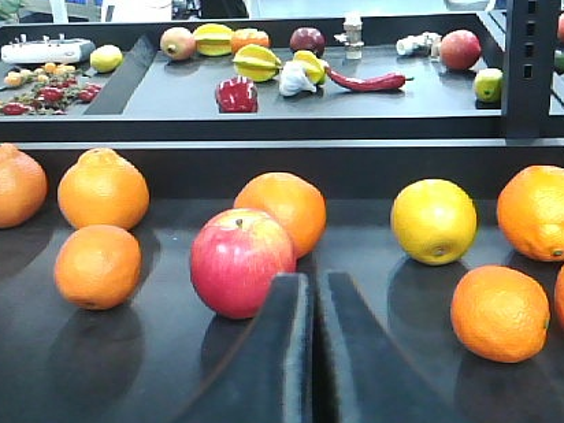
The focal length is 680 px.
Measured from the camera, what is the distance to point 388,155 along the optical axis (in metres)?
0.815

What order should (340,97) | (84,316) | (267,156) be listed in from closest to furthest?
(84,316), (267,156), (340,97)

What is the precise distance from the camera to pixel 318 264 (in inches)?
27.92

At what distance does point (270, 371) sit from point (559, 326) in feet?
1.831

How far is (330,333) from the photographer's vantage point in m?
0.097

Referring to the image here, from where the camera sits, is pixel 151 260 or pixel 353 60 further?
pixel 353 60

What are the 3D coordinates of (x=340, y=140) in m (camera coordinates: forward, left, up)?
(0.926, -0.079, 0.097)

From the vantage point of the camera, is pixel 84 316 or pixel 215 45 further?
pixel 215 45

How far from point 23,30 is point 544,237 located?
141.6 cm

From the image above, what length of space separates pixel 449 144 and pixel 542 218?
0.623 feet

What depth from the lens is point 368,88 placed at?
4.048 ft

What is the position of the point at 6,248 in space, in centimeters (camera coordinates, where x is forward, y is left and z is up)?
(78.4, 30.7, -4.0)

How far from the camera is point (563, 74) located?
124.3 cm

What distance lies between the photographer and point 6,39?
166.8 centimetres

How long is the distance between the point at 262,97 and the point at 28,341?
73.4cm

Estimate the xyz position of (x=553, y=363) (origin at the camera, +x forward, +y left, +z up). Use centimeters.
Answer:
(54.8, -21.5, -12.0)

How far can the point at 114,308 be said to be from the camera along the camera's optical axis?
0.655m

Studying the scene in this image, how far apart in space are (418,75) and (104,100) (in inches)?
23.51

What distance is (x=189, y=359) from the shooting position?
0.581 metres

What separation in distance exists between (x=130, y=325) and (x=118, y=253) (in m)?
0.065

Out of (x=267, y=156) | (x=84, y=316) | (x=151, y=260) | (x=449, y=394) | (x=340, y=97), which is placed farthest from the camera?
(x=340, y=97)

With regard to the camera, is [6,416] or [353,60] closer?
[6,416]

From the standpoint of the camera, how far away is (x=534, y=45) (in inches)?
30.15
